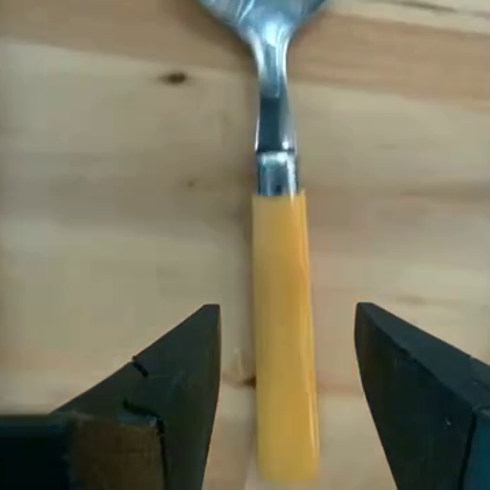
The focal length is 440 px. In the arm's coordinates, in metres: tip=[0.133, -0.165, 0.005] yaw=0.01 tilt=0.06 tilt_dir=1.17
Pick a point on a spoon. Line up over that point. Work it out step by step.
Spoon: pixel (281, 287)
Spot straight below the gripper: (290, 301)
Error right in the picture ~ -0.003 m
Error up in the picture ~ 0.005 m
Picture right, in the arm's axes = (cos(yaw), sin(yaw)) = (cos(0.01), sin(0.01)) = (1.000, 0.010)
Picture up, in the arm's axes = (-sin(yaw), cos(yaw)) = (-0.010, 1.000)
Move = error right * picture right + error up * picture up = -0.003 * (1.000, 0.010) + 0.005 * (-0.010, 1.000) = (-0.003, 0.005) m
Goal = tip + move = (0.133, -0.165) + (-0.003, 0.005) = (0.130, -0.160) m
Distance to move = sqrt((-0.003)**2 + 0.005**2) = 0.006 m
Lined up before moving (within 0.02 m)? 0.006 < 0.02, so yes
